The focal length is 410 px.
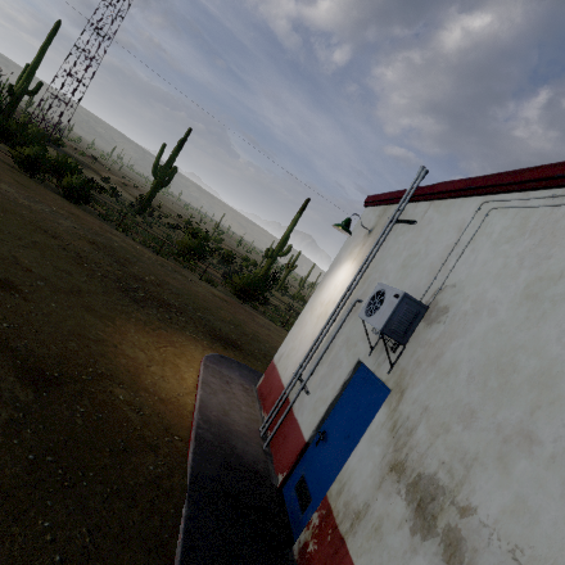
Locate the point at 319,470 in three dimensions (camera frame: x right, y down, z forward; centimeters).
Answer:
(47, 242, 530)

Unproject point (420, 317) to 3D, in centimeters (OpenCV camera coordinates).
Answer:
(161, 41, 482)

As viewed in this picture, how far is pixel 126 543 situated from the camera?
361cm

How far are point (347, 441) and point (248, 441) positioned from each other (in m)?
2.23

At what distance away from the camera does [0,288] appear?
6757 mm

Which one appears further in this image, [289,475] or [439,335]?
[289,475]

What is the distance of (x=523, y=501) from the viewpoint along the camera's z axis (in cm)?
275

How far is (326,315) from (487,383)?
14.4ft

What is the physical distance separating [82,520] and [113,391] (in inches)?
96.0

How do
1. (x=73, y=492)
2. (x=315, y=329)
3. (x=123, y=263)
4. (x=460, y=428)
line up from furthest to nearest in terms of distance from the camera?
(x=123, y=263) → (x=315, y=329) → (x=73, y=492) → (x=460, y=428)

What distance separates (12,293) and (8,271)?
95cm

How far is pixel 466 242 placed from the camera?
494 centimetres

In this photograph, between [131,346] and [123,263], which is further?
[123,263]

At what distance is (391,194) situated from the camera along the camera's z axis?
7.95m

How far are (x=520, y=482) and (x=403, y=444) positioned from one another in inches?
51.6

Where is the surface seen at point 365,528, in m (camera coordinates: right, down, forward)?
(0.78, 2.32, 3.91)

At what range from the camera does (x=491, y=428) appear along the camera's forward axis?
3.26 m

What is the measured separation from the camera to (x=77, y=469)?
13.5 ft

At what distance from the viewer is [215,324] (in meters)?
12.9

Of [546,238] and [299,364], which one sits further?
[299,364]

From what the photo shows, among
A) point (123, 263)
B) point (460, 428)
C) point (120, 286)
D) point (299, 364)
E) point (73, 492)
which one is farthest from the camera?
point (123, 263)

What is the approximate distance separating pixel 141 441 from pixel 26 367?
1.72m

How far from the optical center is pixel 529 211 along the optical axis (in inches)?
166
